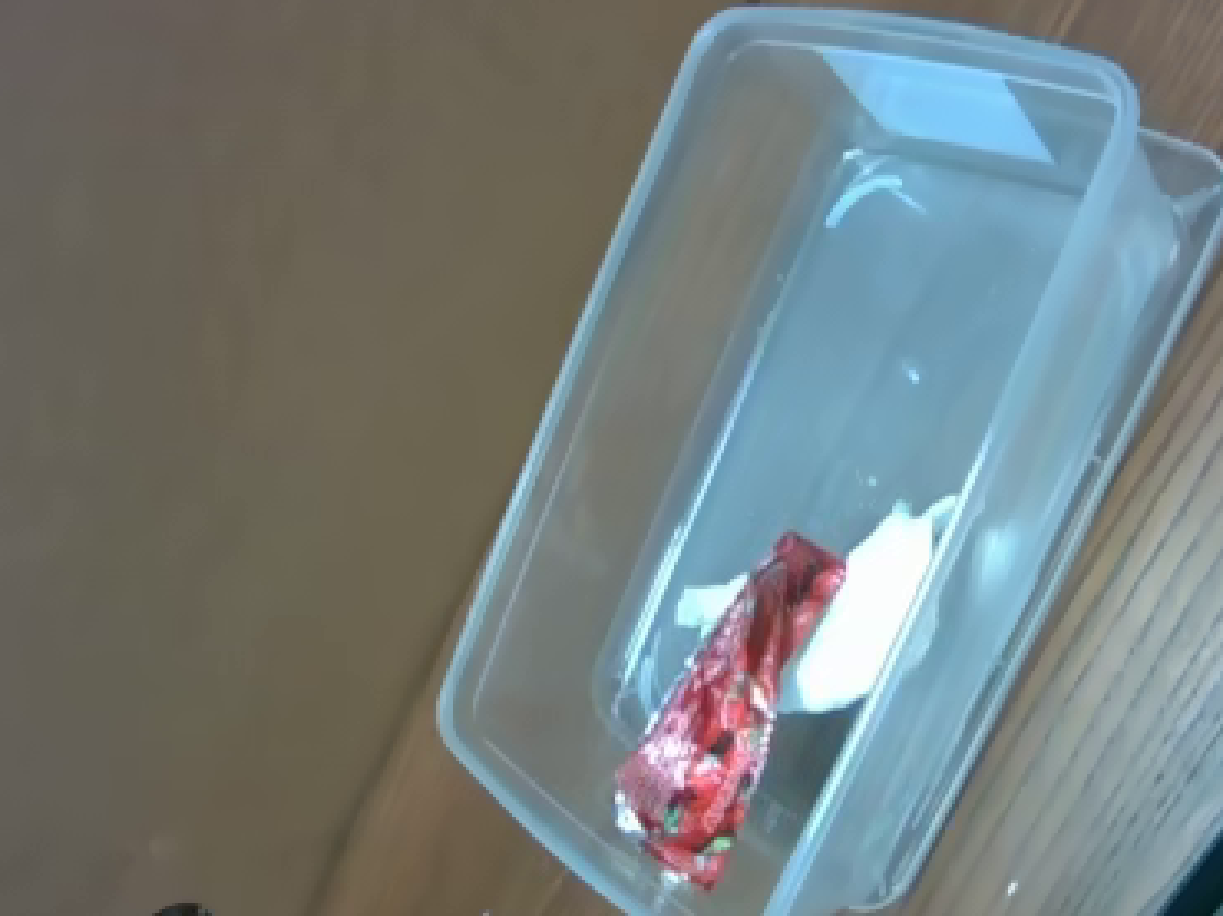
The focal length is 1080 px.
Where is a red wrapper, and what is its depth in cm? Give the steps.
Location: (718, 729)
Edges: (657, 858), (790, 534)
Size in pixels = √((790 − 657)² + (858 − 534)²) = 350 px
Physical size ≈ 13.2 cm
Depth = focal length × physical size ÷ size in pixels = 1080 × 13.2 ÷ 350 = 40.7 cm
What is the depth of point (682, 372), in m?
0.480
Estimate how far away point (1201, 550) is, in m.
0.380
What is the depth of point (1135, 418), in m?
0.396
